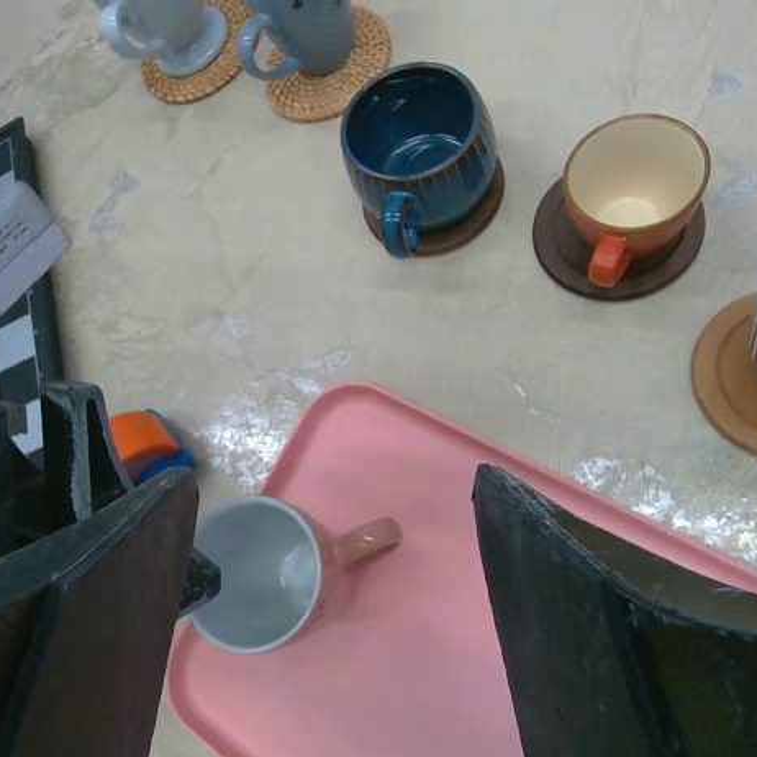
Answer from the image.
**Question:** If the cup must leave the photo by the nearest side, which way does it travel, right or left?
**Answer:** right

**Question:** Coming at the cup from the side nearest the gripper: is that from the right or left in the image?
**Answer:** left

